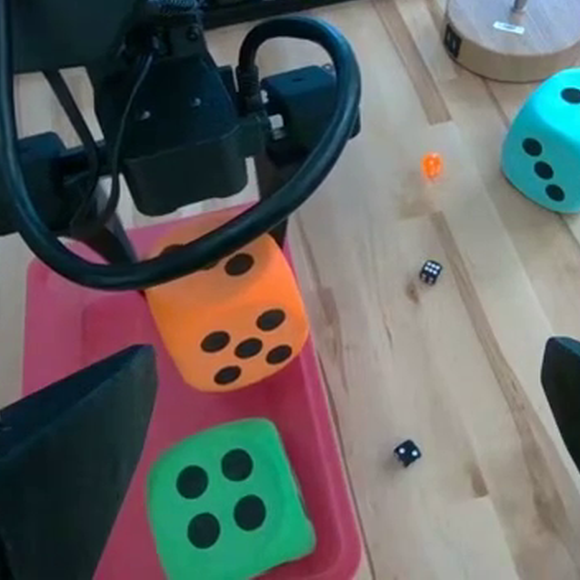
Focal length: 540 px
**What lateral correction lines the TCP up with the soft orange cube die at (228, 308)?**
left 5.4 cm

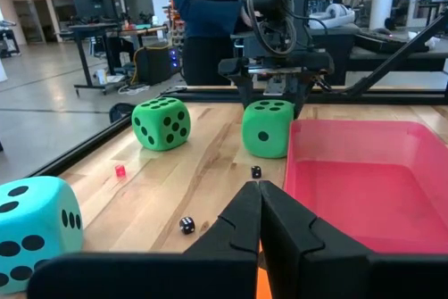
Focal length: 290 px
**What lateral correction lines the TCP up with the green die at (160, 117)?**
left 13.7 cm

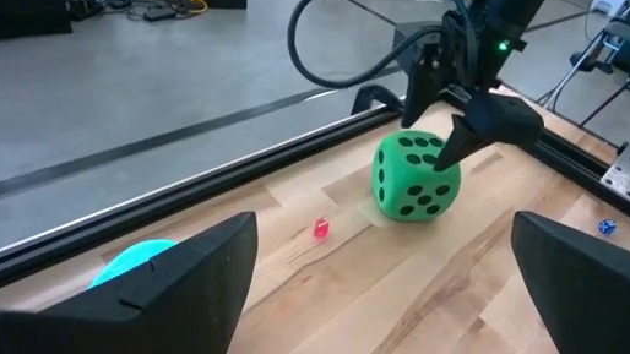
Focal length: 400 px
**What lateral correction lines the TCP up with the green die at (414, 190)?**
right 5.7 cm

